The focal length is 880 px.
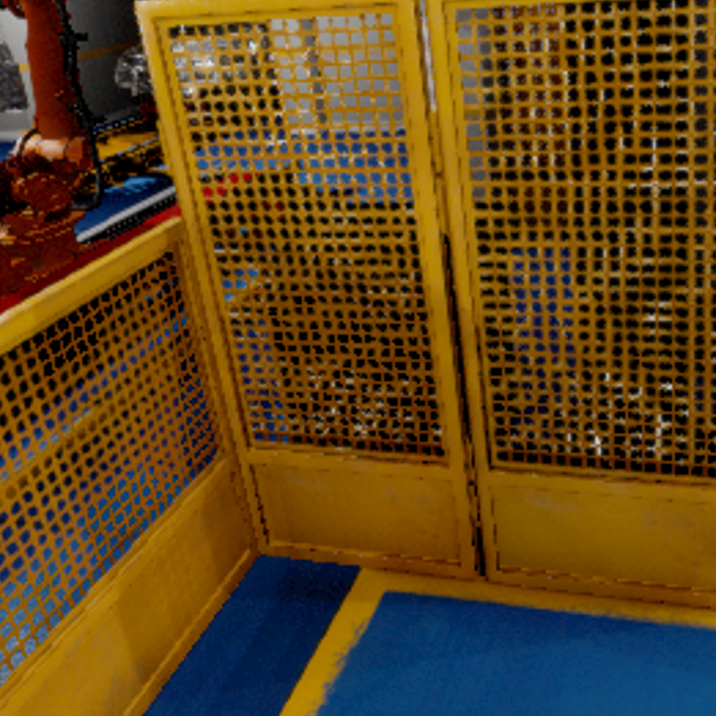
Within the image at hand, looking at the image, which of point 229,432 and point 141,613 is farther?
point 229,432

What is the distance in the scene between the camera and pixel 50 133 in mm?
6140

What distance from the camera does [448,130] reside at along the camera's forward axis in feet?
8.86

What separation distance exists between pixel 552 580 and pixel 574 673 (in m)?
0.41

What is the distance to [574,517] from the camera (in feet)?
10.6

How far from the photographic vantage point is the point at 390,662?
325 centimetres

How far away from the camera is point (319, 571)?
375cm

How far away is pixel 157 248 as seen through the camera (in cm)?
312

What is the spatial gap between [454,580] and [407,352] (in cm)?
99

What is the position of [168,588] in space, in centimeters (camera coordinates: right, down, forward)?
(-64, 80, 338)

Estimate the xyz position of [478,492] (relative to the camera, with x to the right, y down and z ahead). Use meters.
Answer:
(0.48, 0.49, 3.32)

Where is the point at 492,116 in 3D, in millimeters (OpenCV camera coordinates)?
(1078, -1888, 6584)

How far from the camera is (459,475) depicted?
3.32m

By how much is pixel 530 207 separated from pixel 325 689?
183 inches

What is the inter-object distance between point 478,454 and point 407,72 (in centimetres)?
139

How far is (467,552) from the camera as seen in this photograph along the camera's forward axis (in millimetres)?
3476

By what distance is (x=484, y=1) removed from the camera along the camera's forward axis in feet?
8.18

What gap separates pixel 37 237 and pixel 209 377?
3169 millimetres

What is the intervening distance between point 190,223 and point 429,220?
2.98ft
